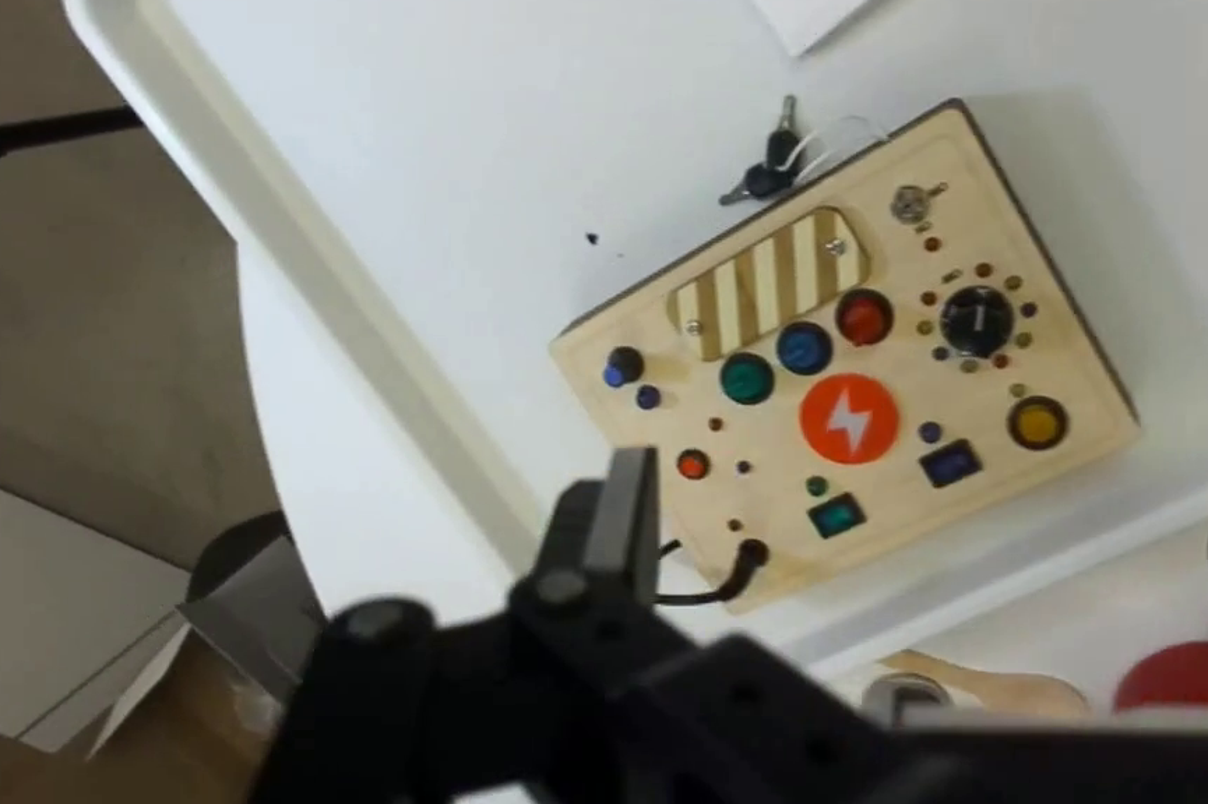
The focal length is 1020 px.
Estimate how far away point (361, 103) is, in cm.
44.9
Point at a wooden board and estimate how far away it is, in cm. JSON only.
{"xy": [965, 249], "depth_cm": 38.3}
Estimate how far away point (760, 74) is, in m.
0.41
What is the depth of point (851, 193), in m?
0.39
